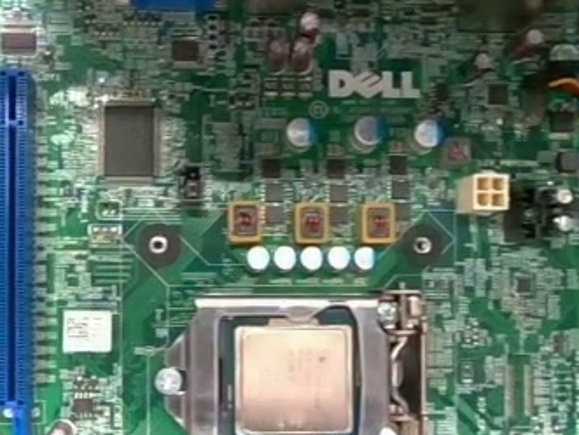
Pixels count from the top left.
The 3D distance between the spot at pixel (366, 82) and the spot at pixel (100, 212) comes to 85 millimeters.
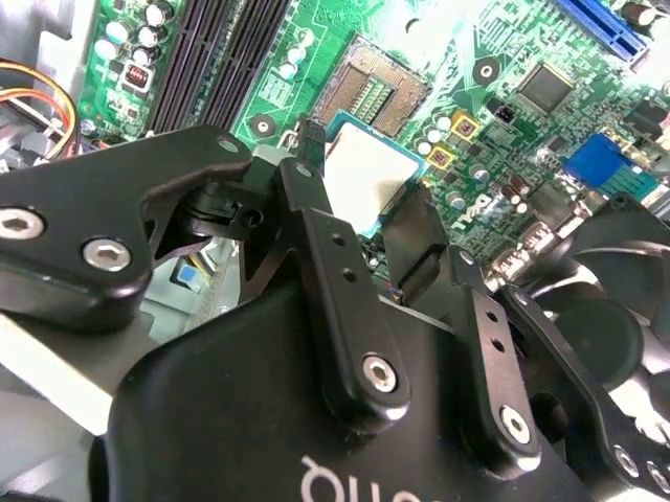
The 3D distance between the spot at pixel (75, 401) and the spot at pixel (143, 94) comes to 166 millimeters.
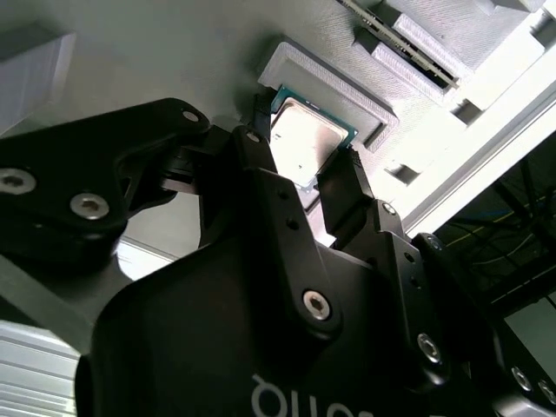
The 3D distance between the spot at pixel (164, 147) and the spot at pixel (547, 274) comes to 1286 millimeters.
